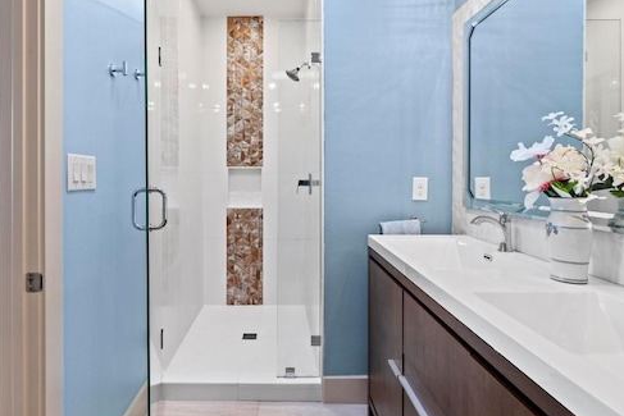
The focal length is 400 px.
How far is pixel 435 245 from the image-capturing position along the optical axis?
75.1 inches

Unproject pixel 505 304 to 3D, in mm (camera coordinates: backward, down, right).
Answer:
(-1093, 248, 500)

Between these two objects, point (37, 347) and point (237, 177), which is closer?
point (37, 347)

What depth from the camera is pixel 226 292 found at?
12.0 ft

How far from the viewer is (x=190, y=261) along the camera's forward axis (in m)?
3.07

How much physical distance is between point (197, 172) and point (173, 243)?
0.98 metres

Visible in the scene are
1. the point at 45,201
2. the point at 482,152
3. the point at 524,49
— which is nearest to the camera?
the point at 45,201

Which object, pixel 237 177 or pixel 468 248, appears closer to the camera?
pixel 468 248

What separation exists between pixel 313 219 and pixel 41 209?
4.93 ft

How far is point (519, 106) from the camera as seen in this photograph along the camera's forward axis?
1660 millimetres

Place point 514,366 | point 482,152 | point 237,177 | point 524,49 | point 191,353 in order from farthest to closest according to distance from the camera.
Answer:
point 237,177
point 191,353
point 482,152
point 524,49
point 514,366

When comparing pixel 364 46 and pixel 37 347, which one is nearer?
pixel 37 347

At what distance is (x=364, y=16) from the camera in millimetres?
2111

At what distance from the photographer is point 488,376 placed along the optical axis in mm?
857

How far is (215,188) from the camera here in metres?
3.60

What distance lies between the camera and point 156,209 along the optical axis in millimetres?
2084

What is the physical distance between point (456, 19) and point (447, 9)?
10 centimetres

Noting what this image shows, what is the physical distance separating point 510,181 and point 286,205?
4.48ft

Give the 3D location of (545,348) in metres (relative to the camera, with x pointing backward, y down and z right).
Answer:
(-0.72, 0.24, 0.39)

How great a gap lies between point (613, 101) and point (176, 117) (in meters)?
2.26

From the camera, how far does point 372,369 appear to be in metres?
2.05

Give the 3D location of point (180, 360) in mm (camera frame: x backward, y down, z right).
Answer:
(-2494, 957, -837)

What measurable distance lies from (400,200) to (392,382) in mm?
946
